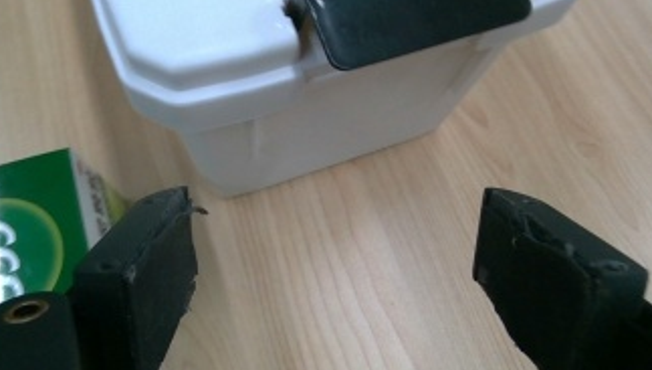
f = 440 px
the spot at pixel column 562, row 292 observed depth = 7.4 cm
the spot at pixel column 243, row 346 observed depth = 23.3 cm
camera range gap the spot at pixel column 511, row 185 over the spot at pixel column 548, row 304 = 20.6 cm
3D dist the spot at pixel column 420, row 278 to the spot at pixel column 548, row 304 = 18.2 cm
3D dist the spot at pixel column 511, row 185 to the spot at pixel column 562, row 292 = 22.4 cm
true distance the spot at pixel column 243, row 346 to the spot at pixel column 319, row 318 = 4.4 cm
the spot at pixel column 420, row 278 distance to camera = 25.7 cm
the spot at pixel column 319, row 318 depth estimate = 24.3 cm
